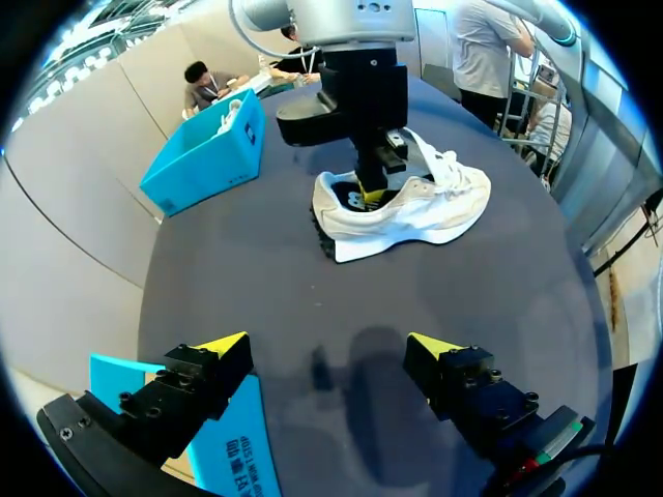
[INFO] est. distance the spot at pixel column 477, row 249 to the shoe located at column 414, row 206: 5.5 in
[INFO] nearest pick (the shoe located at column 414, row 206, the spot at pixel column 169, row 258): the shoe located at column 414, row 206
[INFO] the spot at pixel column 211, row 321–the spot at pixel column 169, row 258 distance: 9.0 in
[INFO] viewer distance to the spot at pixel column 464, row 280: 10.3 in
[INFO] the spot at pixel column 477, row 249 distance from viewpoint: 11.0 in
